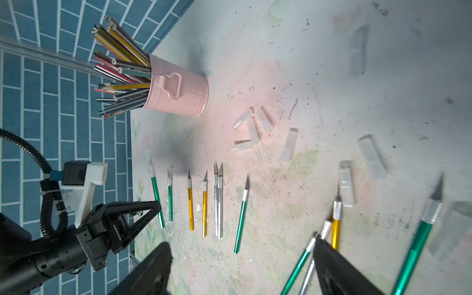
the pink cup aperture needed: 11.4 cm
